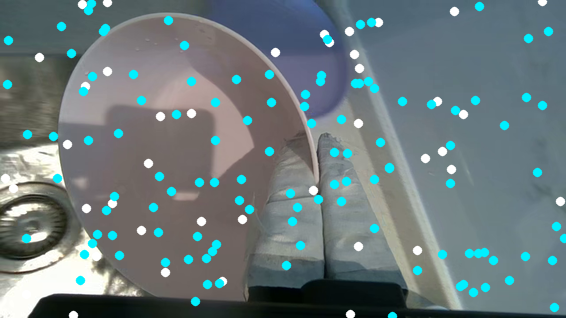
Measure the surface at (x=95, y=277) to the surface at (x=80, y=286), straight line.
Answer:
Approx. 0.020 meters
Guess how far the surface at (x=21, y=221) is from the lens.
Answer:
Approx. 0.384 meters
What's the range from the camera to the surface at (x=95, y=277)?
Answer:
Approx. 0.399 meters
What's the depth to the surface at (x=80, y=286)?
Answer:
Approx. 0.392 meters
